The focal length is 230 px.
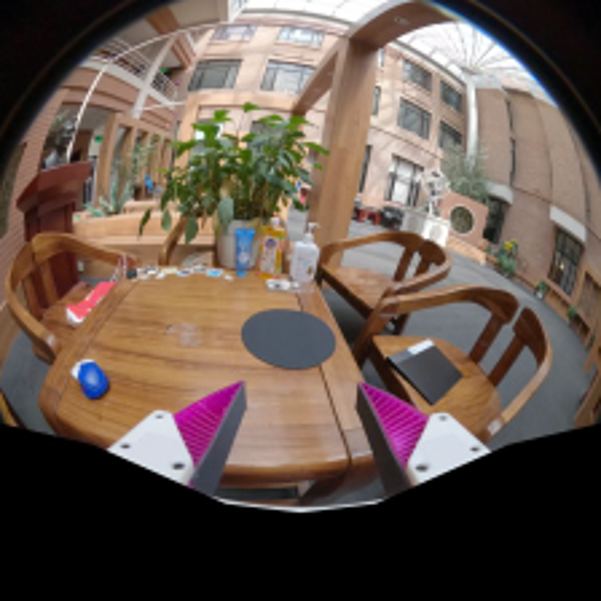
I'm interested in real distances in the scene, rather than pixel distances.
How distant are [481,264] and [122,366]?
805.7cm

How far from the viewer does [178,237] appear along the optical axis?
1.122 metres

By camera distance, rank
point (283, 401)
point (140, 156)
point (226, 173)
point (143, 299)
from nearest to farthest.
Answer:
point (283, 401) < point (143, 299) < point (226, 173) < point (140, 156)

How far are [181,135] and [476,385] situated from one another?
17.743 ft

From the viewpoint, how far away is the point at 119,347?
368mm

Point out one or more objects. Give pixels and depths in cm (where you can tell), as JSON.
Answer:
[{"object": "wooden worktop", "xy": [189, 336], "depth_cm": 45.7}, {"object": "dark round mat", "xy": [288, 339], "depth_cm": 51.2}, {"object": "blue mouse", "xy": [95, 379]}]

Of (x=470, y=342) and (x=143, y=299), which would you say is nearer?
(x=143, y=299)

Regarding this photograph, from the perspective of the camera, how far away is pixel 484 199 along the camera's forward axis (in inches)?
206.01

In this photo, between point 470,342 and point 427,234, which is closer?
point 470,342

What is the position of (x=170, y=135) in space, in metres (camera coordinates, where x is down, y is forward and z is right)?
(-5.662, 5.544, -4.502)

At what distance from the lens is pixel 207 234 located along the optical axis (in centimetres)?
180.7

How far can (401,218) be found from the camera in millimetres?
5603

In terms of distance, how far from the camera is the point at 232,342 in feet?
1.557

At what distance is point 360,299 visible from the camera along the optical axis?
1156mm

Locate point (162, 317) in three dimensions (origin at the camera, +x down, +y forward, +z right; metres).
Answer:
(0.043, 0.490, -0.331)

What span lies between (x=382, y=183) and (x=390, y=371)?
677.5cm

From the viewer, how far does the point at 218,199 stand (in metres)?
1.004

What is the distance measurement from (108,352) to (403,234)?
1655 mm
